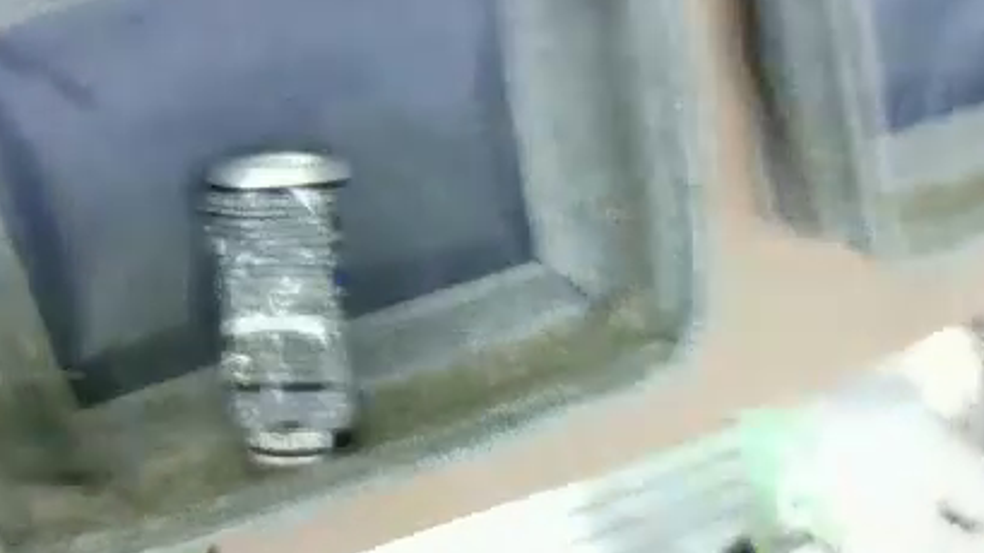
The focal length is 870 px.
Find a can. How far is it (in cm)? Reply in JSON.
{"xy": [273, 205], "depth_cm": 29.1}
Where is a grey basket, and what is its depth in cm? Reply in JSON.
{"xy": [73, 482], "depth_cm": 34.2}
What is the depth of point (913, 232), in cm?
35.9
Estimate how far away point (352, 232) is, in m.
0.349
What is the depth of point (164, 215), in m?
0.326
